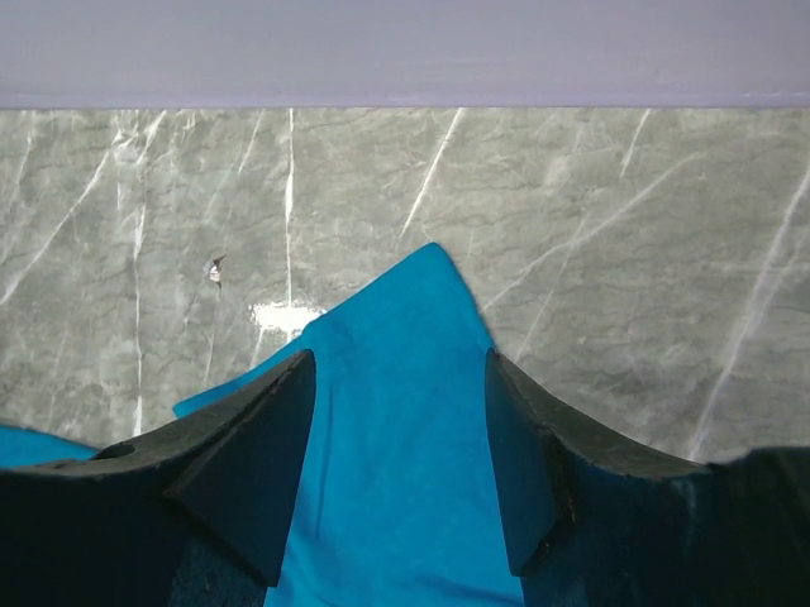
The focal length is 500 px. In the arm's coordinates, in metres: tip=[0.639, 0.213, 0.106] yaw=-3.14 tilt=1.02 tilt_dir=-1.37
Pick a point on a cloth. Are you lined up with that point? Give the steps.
Cloth: at (395, 527)
Spot straight below the gripper: (459, 360)
Error right in the picture ≈ -0.031 m
Error up in the picture ≈ -0.077 m
Picture right, in the arm's axes = (cos(yaw), sin(yaw)) = (cos(-3.14), sin(-3.14)) = (-1.000, -0.002)
Picture up, in the arm's axes = (-sin(yaw), cos(yaw)) = (0.002, -1.000)
Move = error right * picture right + error up * picture up = -0.031 * (-1.000, -0.002) + (-0.077) * (0.002, -1.000) = (0.031, 0.077) m
Target = tip + move = (0.639, 0.213) + (0.031, 0.077) = (0.670, 0.290) m
Length of the move = sqrt(0.031^2 + 0.077^2) = 0.083 m
Lined up (within 0.02 m)? 0.083 >= 0.02, so no
